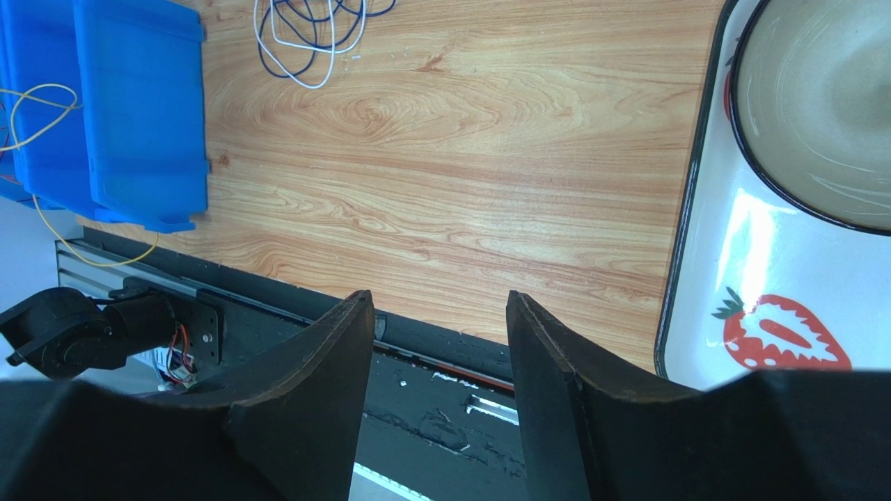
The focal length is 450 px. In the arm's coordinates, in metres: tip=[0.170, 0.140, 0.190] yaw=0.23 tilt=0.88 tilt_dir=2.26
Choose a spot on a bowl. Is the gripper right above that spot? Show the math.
Bowl: pixel (827, 104)
Spot straight below the gripper: (568, 246)
Offset right in the picture ~ 0.129 m
Offset up in the picture ~ 0.078 m
Picture right, in the arm's axes = (cos(yaw), sin(yaw)) = (cos(0.23), sin(0.23)) = (0.974, 0.228)
Picture up, in the arm's axes = (-sin(yaw), cos(yaw)) = (-0.228, 0.974)
Move = offset right * picture right + offset up * picture up = 0.129 * (0.974, 0.228) + 0.078 * (-0.228, 0.974) = (0.108, 0.105) m
Goal = tip + move = (0.170, 0.140) + (0.108, 0.105) = (0.278, 0.245) m
Length of the move = sqrt(0.108**2 + 0.105**2) = 0.151 m
Lined up (within 0.02 m)? 0.151 >= 0.02, so no
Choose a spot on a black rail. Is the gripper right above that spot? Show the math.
Black rail: pixel (440, 376)
Spot straight below the gripper: (568, 246)
Offset right in the picture ~ -0.103 m
Offset up in the picture ~ -0.114 m
Picture right, in the arm's axes = (cos(yaw), sin(yaw)) = (cos(0.23), sin(0.23)) = (0.974, 0.228)
Picture up, in the arm's axes = (-sin(yaw), cos(yaw)) = (-0.228, 0.974)
Move = offset right * picture right + offset up * picture up = -0.103 * (0.974, 0.228) + (-0.114) * (-0.228, 0.974) = (-0.074, -0.135) m
Goal = tip + move = (0.170, 0.140) + (-0.074, -0.135) = (0.096, 0.005) m
Length of the move = sqrt((-0.074)**2 + (-0.135)**2) = 0.154 m
Lined up (within 0.02 m)? 0.154 >= 0.02, so no
